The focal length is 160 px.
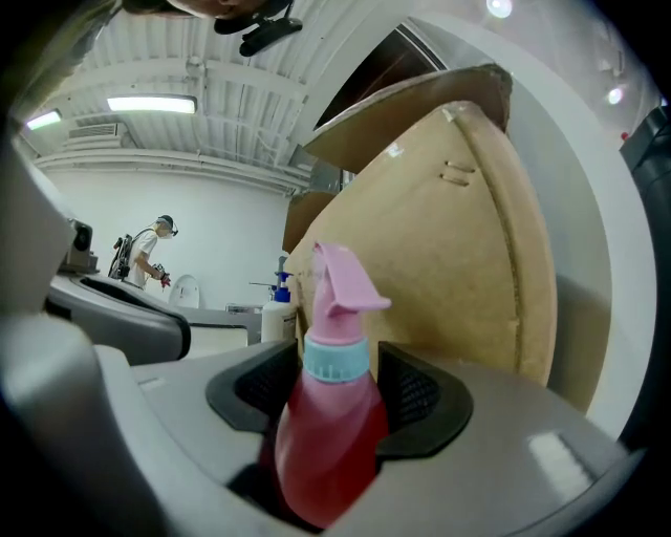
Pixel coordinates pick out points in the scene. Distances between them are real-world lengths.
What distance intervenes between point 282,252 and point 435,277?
8.446 ft

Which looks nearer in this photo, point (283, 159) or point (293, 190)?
point (283, 159)

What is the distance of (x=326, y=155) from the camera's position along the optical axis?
0.747 feet

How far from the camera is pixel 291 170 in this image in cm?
200.1

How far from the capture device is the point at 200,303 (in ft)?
5.685

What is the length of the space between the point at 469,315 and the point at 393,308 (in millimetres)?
49

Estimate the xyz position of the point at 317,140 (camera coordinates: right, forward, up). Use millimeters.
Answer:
(-28, 182, 172)

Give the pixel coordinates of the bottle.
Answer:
(333, 420)

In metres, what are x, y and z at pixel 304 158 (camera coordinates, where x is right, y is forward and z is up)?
(-0.467, 1.982, 1.529)

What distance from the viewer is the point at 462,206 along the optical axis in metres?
0.064

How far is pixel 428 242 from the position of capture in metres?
0.081

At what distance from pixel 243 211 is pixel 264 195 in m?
0.455

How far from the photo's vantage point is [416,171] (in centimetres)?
8.3

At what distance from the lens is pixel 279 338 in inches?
9.60

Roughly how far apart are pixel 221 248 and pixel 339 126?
2.490m

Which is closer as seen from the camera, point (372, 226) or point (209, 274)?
point (372, 226)

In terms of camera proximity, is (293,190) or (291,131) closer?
(291,131)

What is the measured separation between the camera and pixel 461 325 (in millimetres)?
66
